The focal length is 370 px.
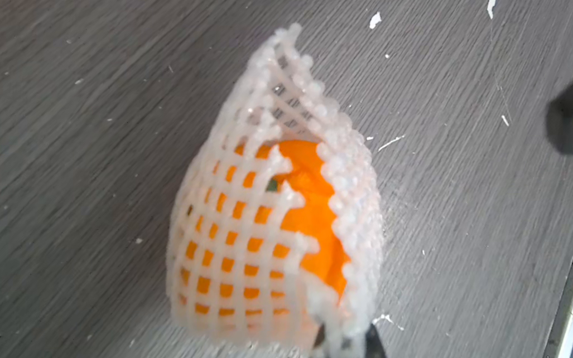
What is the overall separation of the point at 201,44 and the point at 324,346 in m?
0.148

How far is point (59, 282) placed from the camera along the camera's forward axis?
0.160 m

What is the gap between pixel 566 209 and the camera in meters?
0.248

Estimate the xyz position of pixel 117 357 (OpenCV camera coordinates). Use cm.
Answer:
(-6.3, 6.3, 16.2)

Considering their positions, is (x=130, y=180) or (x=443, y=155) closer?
(x=130, y=180)

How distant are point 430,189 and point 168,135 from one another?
145 mm

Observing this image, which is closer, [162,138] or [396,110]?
[162,138]

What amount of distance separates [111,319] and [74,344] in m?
0.013

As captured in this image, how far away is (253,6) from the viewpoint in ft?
0.640

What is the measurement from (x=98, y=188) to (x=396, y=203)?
0.472 ft

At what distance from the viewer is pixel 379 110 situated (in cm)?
21.1

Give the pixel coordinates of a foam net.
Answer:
(259,218)

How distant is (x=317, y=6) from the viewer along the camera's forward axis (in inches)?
8.12

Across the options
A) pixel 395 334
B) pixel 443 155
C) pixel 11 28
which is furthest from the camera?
pixel 443 155

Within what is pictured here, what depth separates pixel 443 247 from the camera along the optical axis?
21.3 cm

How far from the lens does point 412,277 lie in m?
0.204

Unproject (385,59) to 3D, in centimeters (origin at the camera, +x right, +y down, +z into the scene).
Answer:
(6.1, -6.9, 21.6)

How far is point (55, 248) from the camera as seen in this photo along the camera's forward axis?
16.0 centimetres
